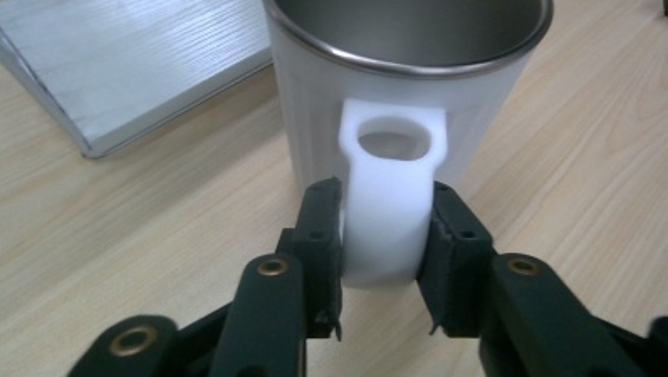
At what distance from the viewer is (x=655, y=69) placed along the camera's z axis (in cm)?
24.7

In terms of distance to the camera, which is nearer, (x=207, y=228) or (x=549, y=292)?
(x=549, y=292)

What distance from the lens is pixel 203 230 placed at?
0.174 meters

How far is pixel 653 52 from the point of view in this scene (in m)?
0.256

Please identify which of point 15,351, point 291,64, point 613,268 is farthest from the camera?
point 613,268

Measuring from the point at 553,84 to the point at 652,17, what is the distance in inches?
5.29

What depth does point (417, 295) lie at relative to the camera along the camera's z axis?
0.526 ft

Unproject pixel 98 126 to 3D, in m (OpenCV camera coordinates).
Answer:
(-0.120, -0.032, 0.186)

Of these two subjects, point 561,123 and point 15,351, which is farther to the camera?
point 561,123

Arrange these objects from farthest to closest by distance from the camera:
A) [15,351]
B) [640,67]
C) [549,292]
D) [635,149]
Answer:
[640,67]
[635,149]
[15,351]
[549,292]

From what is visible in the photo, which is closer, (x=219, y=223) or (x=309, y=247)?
(x=309, y=247)

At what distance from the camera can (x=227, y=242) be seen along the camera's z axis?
0.171m

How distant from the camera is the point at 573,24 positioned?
0.270m

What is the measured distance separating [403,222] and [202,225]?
4.79 inches

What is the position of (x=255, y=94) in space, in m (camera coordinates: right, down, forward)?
(-0.047, -0.057, 0.220)

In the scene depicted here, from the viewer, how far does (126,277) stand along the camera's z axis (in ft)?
0.529

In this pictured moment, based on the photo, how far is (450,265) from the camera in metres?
0.074

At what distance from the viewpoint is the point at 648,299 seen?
162 mm

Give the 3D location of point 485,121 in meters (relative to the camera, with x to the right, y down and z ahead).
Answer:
(0.050, -0.022, 0.119)

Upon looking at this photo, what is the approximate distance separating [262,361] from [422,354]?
11.7 cm

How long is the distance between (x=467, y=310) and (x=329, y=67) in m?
0.075

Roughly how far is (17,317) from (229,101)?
0.141 metres

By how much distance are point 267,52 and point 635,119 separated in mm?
231
